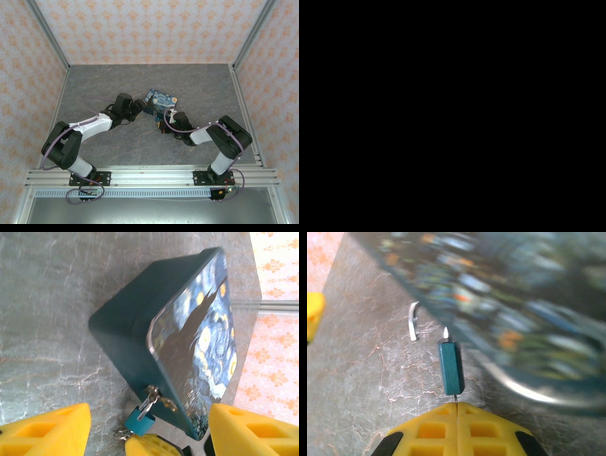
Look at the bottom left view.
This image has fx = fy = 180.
Your fingertips get to the tin at <135, 339> if you move the hand 0.01 metres left, 0.02 metres up and 0.04 metres forward.
